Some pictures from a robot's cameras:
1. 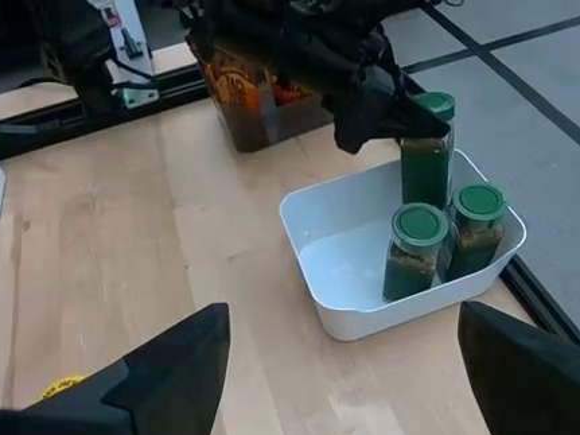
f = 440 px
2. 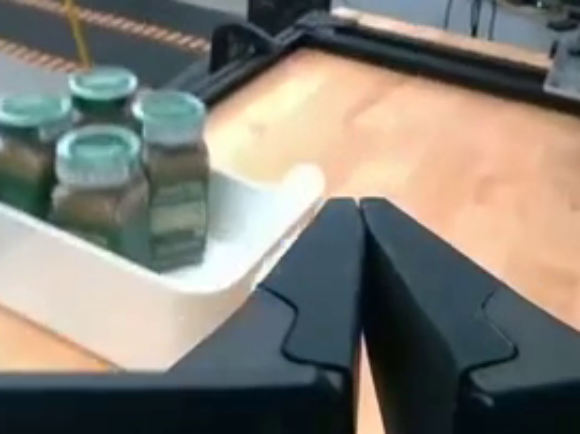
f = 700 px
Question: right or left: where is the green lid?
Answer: Left.

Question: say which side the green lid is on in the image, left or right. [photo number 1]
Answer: Right.

